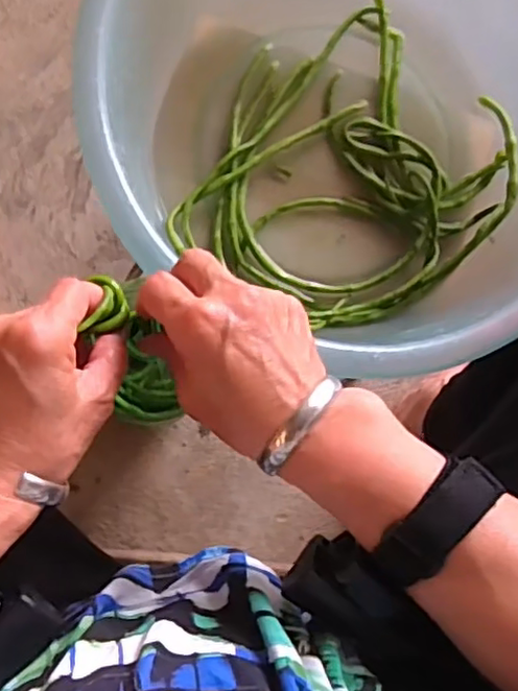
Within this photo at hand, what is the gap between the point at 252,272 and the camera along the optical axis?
0.49 m

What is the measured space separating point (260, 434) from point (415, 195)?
11.05 inches

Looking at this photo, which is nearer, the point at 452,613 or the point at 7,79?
the point at 452,613

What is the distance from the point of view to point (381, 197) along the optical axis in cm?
51.7

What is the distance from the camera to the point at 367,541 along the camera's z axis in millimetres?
306

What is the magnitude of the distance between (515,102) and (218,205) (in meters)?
0.23

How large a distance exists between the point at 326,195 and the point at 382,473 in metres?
0.28

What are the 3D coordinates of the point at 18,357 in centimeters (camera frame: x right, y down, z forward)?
(-10.7, 0.5, 28.6)

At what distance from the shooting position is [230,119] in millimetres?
506

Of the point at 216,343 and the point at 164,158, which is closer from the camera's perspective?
the point at 216,343

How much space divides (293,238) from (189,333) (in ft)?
0.74

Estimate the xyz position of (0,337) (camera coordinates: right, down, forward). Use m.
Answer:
(-0.115, -0.003, 0.288)

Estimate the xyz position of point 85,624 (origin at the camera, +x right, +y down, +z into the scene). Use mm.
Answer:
(-86, 139, 312)

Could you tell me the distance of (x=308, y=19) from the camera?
54.8cm

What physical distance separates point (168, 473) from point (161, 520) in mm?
51

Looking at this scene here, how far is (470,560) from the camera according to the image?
0.936 feet

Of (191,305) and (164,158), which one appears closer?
(191,305)

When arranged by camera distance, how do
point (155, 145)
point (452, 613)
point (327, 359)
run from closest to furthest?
point (452, 613) → point (327, 359) → point (155, 145)

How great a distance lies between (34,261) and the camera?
2.313 ft

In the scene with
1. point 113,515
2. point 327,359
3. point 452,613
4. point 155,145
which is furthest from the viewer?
point 113,515

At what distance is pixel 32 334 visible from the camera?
0.29 m

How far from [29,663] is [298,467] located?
0.16 metres

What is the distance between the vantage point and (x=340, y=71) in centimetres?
52.7
